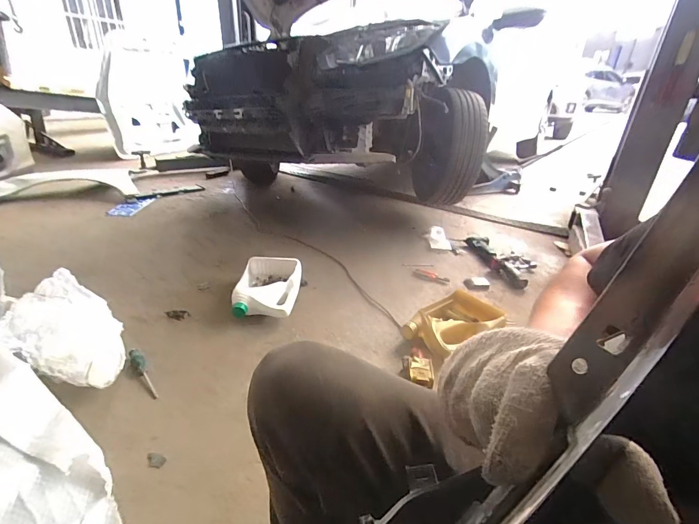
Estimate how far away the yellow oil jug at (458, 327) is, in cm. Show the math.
Opposite edges: (401, 333), (506, 318)
Physical size ≈ 34.2 cm
Size in pixels = sqrt((506 - 401)^2 + (333 - 318)^2) = 106 px
Focal length ≈ 350 px
Distance = focal length * physical size / size in pixels = 350 * 34.2 / 106 = 112.9 cm
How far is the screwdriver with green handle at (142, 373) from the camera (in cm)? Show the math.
Opposite edges: (135, 349), (153, 398)
Physical size ≈ 13.9 cm
Size in pixels = sqrt((153 - 135)^2 + (398 - 349)^2) = 52 px
Distance = focal length * physical size / size in pixels = 350 * 13.9 / 52 = 93.6 cm
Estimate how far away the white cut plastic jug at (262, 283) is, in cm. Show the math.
Opposite edges: (233, 289), (299, 289)
Physical size ≈ 24.1 cm
Size in pixels = 299 - 233 = 66 px
Distance = focal length * physical size / size in pixels = 350 * 24.1 / 66 = 127.8 cm
